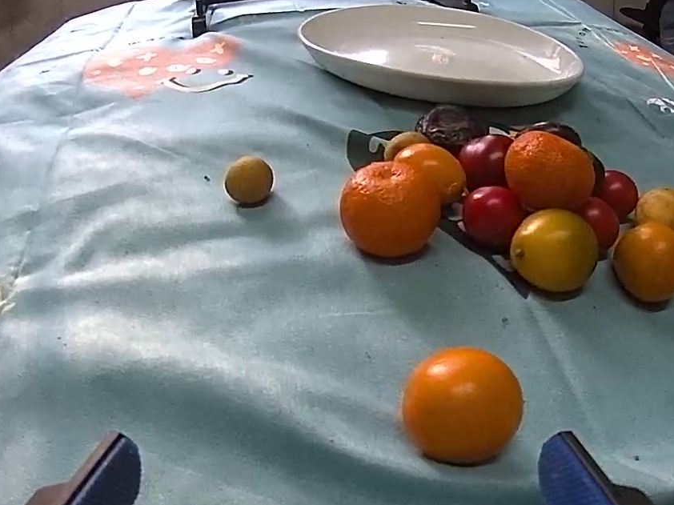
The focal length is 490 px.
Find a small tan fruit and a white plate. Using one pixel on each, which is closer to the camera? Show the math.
Small tan fruit: pixel (250, 178), depth ≈ 25.3 cm
White plate: pixel (424, 52), depth ≈ 43.0 cm
Depths: 25.3 < 43.0
Closer: small tan fruit
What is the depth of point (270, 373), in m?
0.179
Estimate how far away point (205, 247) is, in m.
0.234
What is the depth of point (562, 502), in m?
0.095
